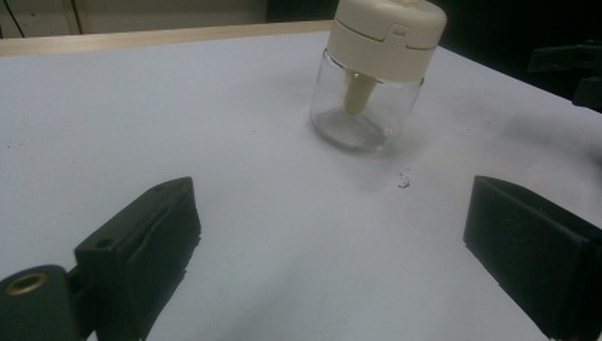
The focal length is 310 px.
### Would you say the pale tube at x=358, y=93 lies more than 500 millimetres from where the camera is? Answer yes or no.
no

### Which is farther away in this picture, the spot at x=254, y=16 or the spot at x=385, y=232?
the spot at x=254, y=16

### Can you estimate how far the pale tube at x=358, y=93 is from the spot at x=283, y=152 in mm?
75 millimetres

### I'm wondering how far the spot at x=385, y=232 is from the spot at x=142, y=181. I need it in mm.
165 millimetres

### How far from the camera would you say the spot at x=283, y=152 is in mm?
252 millimetres

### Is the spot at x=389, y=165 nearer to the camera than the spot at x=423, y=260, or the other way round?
the spot at x=423, y=260

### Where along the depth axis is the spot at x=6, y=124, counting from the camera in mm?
214 millimetres

